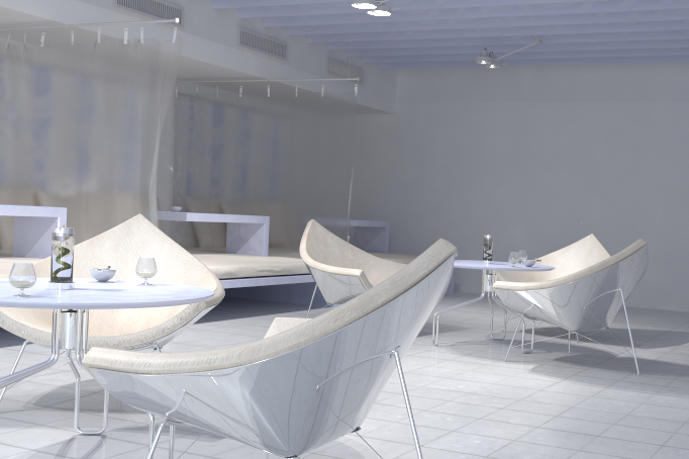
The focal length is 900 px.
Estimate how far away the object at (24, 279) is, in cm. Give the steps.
Edge pixels: (22, 262), (22, 296)
Actual size ~ 9.5 cm
Size in the image = 296 - 262 = 34 px
Distance from the camera = focal length * actual size / size in the image = 900 * 9.5 / 34 = 251.5 cm
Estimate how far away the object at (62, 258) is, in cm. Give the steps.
Edge pixels: (63, 226), (61, 283)
Actual size ~ 17.3 cm
Size in the image = sqrt((63 - 61)**2 + (283 - 226)**2) = 57 px
Distance from the camera = focal length * actual size / size in the image = 900 * 17.3 / 57 = 273.2 cm
